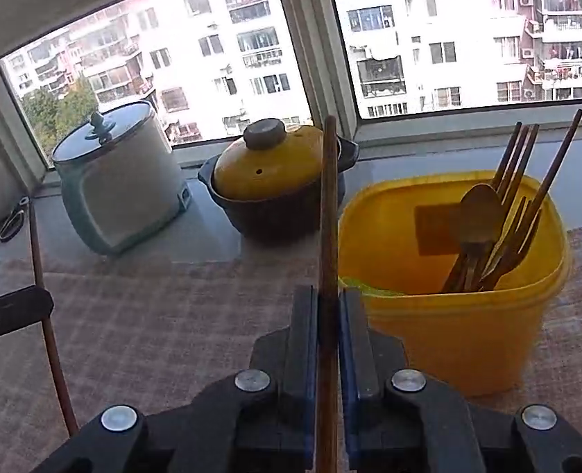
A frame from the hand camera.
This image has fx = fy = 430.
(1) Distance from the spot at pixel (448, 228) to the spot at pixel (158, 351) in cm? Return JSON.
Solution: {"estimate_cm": 30.6}
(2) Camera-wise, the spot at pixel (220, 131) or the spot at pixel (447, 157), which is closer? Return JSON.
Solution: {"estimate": "spot at pixel (447, 157)"}
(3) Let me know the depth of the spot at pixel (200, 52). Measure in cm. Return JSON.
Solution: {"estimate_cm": 60.9}
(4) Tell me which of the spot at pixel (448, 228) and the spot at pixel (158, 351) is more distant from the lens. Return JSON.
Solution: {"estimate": "spot at pixel (158, 351)"}
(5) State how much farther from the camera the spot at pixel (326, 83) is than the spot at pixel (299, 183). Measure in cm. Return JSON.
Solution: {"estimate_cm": 10.4}
